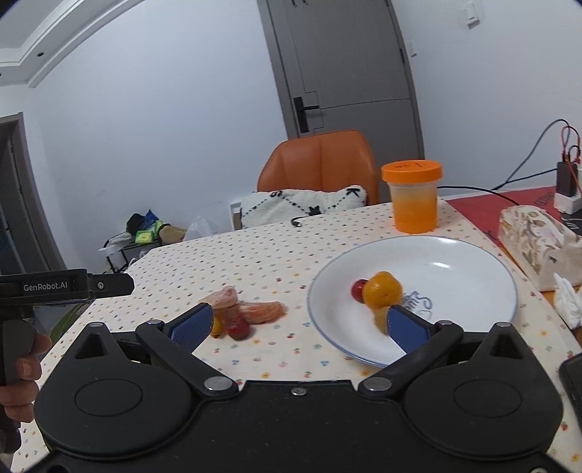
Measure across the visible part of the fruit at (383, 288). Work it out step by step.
Real size ≈ 3.9 cm
Edges: (362, 295), (400, 284)
Apparent size = √((400 − 362)² + (295 − 284)²) = 40 px
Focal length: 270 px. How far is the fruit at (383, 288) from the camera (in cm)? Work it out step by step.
Depth = focal length × real size / apparent size = 270 × 3.9 / 40 = 26.3 cm
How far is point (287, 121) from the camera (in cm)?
162.3
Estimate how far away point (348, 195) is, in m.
0.862
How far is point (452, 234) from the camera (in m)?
0.380
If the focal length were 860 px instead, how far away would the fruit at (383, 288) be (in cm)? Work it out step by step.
Depth = focal length × real size / apparent size = 860 × 3.9 / 40 = 83.8 cm
